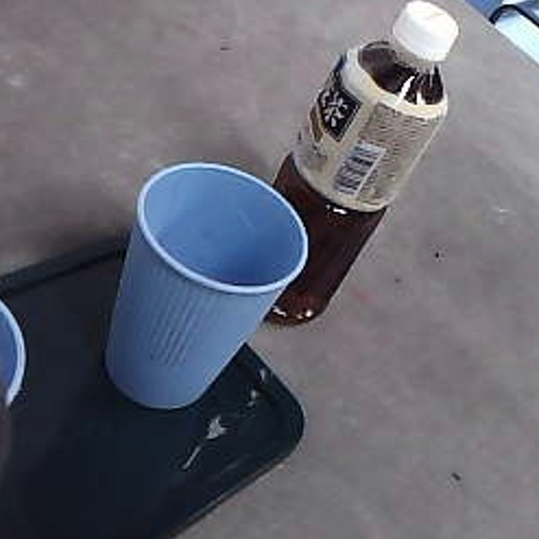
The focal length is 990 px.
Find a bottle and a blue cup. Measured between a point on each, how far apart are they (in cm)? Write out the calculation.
Bottle: pixel (372, 123), depth: about 51.4 cm
Blue cup: pixel (217, 245), depth: about 51.3 cm
Gap in the image plane: about 10.2 cm
Depth gap = 51.4 - 51.3 = 0.1 cm
Total distance = sqrt(gap in the image plane^2 + depth gap^2) = sqrt(10.2^2 + 0.1^2) = 10.2 cm
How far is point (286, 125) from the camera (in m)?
0.766
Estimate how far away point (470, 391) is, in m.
0.632
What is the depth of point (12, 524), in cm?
43.2
